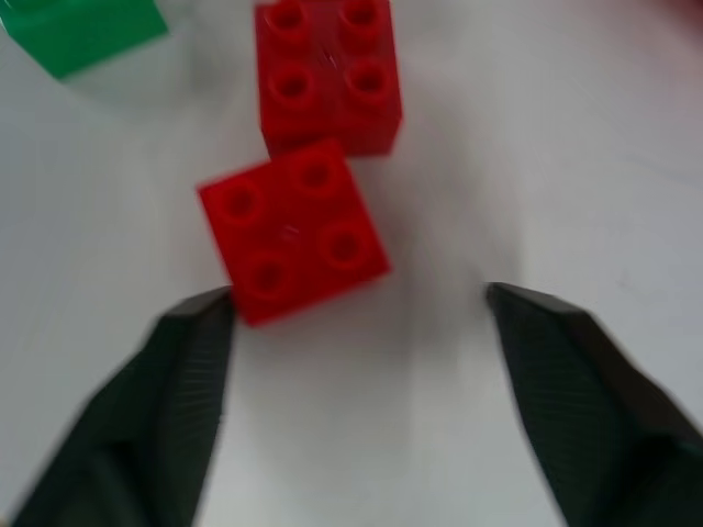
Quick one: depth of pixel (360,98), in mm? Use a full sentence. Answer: From the lens, pixel (360,98) is about 94 millimeters away.
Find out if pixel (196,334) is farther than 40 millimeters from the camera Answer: Yes.
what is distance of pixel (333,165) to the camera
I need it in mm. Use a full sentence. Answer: Pixel (333,165) sits 92 millimeters from the camera.
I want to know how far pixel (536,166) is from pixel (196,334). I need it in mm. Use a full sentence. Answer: In the real scene, pixel (536,166) and pixel (196,334) are separated by 97 millimeters, point to point.
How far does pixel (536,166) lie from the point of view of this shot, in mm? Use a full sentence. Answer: The distance from the camera to pixel (536,166) is 117 millimeters.
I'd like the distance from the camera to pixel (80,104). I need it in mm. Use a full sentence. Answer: Pixel (80,104) sits 120 millimeters from the camera.
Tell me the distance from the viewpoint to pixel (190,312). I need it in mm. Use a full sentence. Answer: From the lens, pixel (190,312) is about 77 millimeters away.
